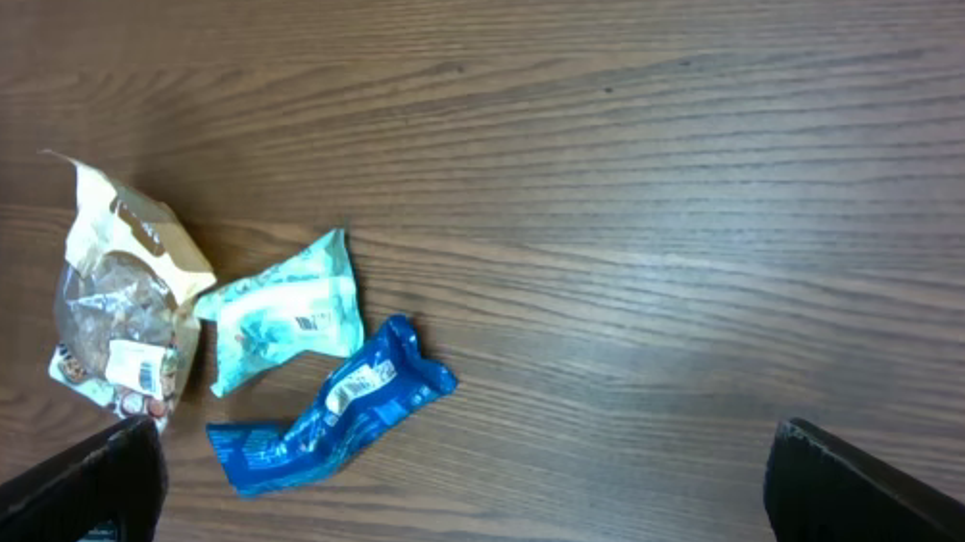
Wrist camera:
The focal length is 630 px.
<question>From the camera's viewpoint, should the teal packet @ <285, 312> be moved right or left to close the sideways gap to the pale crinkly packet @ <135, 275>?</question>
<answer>left</answer>
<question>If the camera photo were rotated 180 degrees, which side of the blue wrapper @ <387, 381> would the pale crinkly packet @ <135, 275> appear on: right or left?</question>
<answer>right</answer>
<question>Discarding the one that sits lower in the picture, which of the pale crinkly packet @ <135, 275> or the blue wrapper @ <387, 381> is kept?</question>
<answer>the pale crinkly packet</answer>
